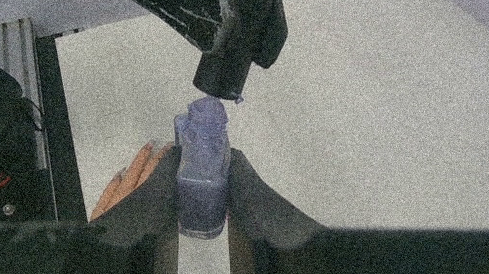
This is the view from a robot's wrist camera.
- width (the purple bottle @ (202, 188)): 1.7 centimeters
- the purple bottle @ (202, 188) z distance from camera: 11.7 centimeters
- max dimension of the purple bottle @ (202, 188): 4.7 centimeters
